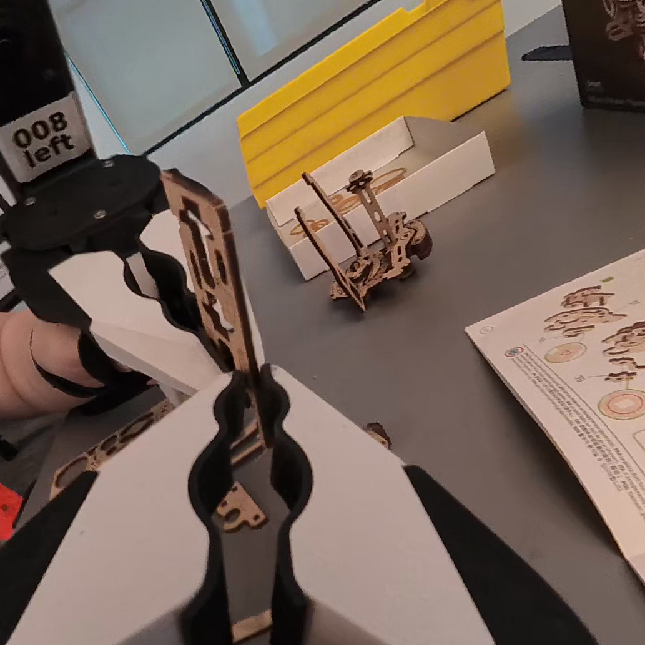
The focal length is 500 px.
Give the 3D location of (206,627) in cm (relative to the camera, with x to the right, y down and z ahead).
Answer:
(-1.7, 4.4, 6.4)

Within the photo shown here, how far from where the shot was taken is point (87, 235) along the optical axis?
0.679 feet

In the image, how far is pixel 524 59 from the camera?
0.667m

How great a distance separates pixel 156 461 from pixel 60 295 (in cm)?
12.2

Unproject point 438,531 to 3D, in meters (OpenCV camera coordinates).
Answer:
(0.018, 0.035, 0.080)

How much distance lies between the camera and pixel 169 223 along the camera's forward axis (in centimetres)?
21.1

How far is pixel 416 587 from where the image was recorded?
0.226ft

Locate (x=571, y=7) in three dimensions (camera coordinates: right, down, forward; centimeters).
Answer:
(16.4, -20.8, 42.7)

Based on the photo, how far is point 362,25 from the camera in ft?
9.209

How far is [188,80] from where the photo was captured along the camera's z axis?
2.792 meters

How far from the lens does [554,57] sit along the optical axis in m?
0.616

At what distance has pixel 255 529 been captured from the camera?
8.91 inches

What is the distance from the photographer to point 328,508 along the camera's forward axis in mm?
82
